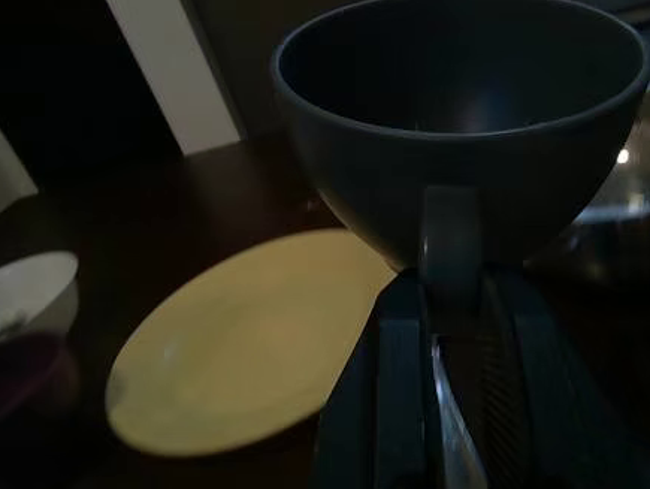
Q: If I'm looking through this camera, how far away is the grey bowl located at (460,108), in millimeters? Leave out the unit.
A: 190
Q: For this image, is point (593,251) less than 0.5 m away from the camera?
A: yes
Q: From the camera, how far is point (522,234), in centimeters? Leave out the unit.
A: 11.9
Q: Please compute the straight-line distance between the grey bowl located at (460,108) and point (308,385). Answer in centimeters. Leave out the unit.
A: 20.7
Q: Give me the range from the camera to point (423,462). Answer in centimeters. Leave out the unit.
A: 6.6
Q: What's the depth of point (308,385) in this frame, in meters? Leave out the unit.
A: 0.349
